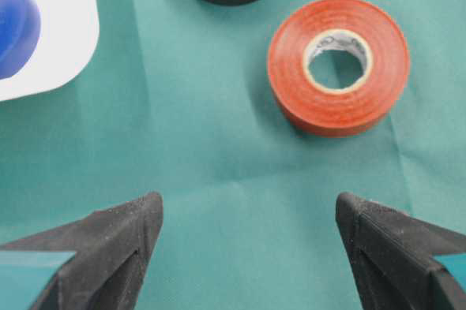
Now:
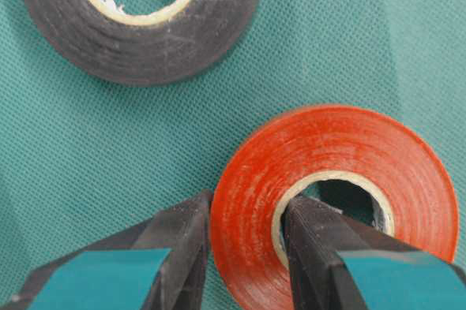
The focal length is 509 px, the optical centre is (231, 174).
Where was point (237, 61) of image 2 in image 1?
out of view
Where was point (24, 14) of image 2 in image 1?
out of view
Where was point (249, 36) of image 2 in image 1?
out of view
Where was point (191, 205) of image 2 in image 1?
on the gripper
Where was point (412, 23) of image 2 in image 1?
out of view
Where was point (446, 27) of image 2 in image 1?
out of view
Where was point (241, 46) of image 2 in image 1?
out of view
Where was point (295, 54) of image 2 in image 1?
out of view
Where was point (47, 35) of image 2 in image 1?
out of view
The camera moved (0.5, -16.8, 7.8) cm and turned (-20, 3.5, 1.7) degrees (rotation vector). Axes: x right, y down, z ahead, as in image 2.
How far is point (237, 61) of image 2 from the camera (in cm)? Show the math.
Match in image 1: out of view, so can't triangulate
Depth by eye ≈ 17.0 cm
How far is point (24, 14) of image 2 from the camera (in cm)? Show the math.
Match in image 1: out of view, so can't triangulate
Depth by eye ≈ 17.0 cm
